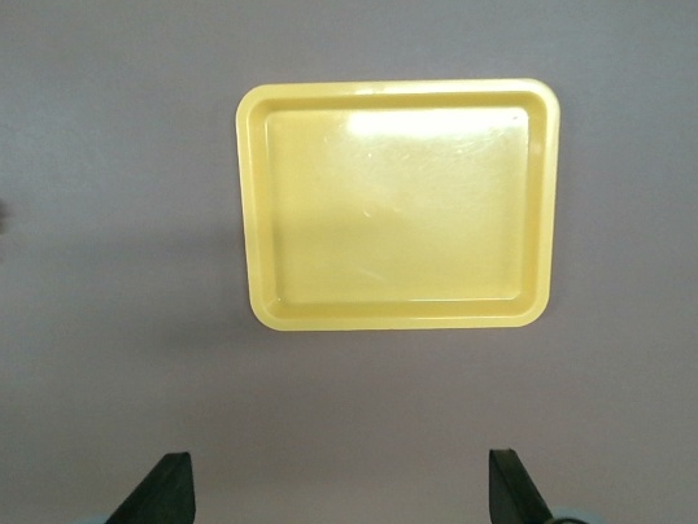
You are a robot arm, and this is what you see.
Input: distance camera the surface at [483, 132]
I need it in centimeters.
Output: Approximately 53.6cm.
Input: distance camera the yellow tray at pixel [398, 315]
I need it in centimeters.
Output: Approximately 56.3cm.
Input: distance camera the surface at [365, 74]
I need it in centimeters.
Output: Approximately 53.2cm.
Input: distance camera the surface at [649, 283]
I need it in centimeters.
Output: Approximately 55.4cm.
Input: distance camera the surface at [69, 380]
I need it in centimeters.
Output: Approximately 62.9cm.
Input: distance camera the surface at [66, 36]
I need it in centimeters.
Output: Approximately 54.6cm.
